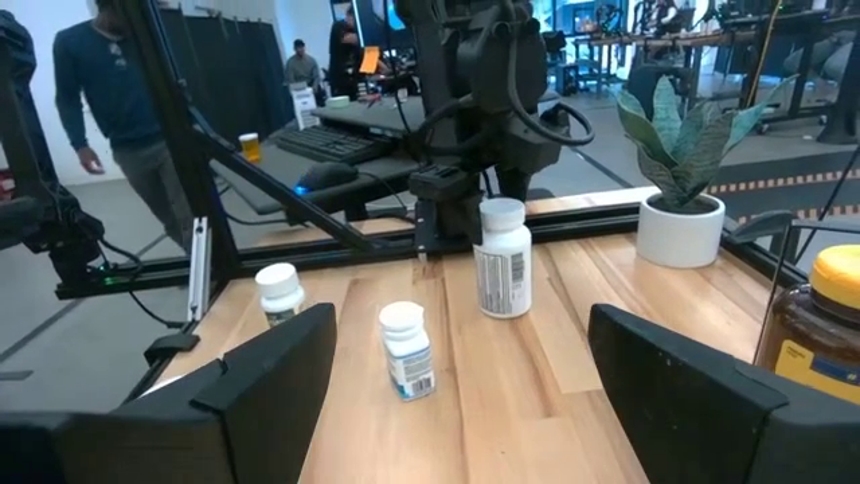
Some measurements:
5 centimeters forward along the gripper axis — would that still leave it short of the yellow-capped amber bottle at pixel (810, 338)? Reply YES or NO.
YES

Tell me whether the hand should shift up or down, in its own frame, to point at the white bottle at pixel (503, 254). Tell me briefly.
It's down in the gripper's frame.

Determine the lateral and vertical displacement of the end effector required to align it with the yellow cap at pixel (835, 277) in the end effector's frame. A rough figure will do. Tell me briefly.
Move the gripper 19 centimeters right and 3 centimeters down.

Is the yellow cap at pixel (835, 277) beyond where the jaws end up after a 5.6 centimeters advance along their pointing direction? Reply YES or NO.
YES

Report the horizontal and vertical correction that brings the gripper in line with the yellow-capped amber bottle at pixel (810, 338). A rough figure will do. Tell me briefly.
Adjust 18 centimeters right and 6 centimeters down.

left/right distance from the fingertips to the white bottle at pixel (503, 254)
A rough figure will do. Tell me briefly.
About 7 centimeters right, I think.

